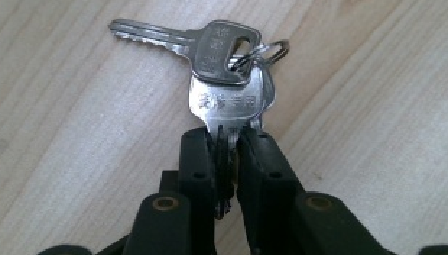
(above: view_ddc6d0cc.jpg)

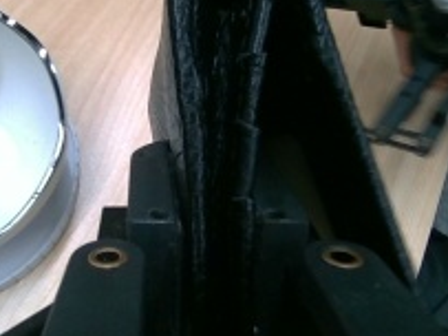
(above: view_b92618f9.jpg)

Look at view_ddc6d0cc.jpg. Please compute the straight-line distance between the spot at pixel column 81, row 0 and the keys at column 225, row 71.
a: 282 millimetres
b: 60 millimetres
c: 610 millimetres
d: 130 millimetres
b: 60 millimetres
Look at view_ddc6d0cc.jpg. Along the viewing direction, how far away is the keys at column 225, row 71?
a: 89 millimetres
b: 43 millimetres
a: 89 millimetres
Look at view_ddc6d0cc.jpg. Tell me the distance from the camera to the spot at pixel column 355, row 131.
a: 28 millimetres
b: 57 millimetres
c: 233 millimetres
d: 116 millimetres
d: 116 millimetres
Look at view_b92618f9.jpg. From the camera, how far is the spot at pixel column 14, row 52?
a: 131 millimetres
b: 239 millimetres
b: 239 millimetres
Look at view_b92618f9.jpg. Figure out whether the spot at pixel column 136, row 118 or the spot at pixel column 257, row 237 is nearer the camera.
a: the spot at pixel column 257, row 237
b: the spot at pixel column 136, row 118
a: the spot at pixel column 257, row 237
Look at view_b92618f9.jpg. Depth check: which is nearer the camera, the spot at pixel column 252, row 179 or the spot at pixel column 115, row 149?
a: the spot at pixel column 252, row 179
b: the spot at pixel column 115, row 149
a: the spot at pixel column 252, row 179
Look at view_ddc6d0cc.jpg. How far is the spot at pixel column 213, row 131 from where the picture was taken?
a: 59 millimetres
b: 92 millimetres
b: 92 millimetres
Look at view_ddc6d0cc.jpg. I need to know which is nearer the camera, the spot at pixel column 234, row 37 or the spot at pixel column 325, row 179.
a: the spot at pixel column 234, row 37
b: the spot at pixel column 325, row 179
a: the spot at pixel column 234, row 37
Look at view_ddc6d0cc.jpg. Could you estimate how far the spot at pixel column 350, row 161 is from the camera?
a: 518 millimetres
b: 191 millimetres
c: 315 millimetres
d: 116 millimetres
d: 116 millimetres
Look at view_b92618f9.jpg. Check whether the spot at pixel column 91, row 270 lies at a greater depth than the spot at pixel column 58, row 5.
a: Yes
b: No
b: No
